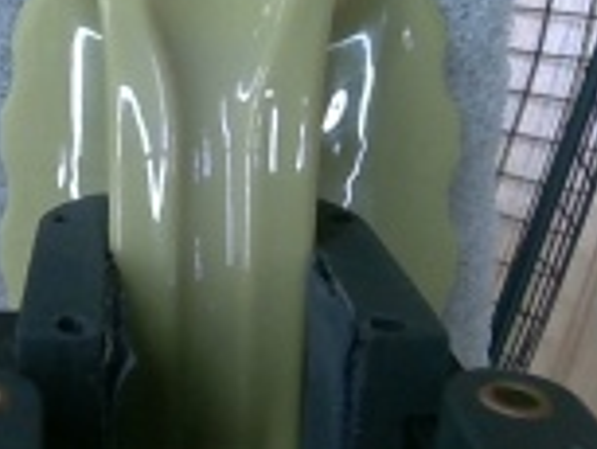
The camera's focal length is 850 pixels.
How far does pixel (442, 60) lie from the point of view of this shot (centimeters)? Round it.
That's 11 cm.
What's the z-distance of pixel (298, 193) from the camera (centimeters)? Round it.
About 9 cm.
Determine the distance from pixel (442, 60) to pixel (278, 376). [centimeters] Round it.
Just about 4 cm.
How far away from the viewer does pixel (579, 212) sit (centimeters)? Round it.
The camera is 27 cm from pixel (579, 212).
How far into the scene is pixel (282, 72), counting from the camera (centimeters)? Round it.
9 cm, roughly.
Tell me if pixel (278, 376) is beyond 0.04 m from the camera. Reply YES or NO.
YES
